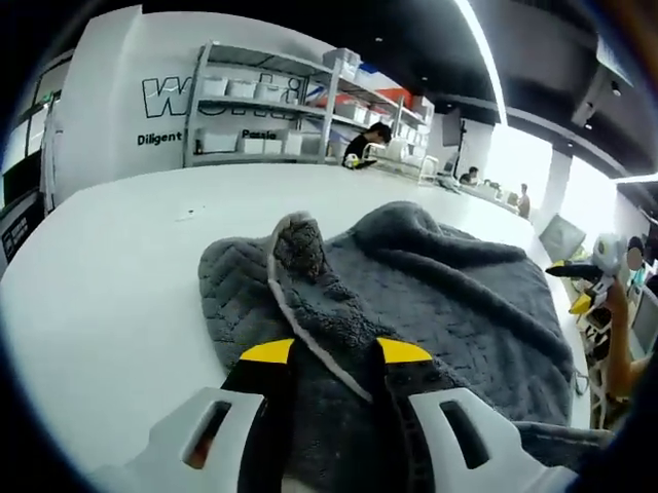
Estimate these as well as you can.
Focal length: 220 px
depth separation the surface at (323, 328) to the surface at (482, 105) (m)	3.27
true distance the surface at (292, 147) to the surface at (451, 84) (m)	3.60
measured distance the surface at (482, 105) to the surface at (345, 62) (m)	3.73
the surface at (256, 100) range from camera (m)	1.65
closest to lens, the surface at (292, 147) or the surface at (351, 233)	surface at (351, 233)
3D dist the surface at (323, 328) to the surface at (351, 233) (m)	0.16
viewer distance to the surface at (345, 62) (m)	2.01
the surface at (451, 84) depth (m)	3.01
